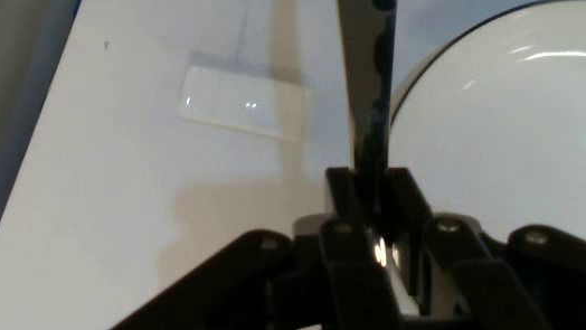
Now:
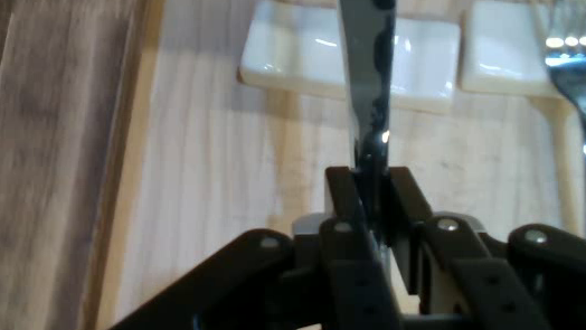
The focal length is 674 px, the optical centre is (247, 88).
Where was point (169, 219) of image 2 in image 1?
out of view
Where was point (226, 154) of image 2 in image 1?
out of view
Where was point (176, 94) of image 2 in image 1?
out of view
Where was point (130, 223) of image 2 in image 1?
out of view
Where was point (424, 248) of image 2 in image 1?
on the gripper
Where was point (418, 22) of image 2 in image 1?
out of view
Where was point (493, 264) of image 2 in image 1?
on the gripper
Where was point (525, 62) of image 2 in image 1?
out of view
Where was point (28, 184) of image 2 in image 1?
out of view
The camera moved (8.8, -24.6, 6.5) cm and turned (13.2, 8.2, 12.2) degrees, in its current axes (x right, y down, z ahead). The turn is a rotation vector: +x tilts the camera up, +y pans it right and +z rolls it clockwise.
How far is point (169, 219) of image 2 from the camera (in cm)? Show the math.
In image 1: out of view, so can't triangulate
Estimated depth: about 34.7 cm
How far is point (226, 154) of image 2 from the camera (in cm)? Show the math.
In image 1: out of view, so can't triangulate
Estimated depth: about 35.1 cm
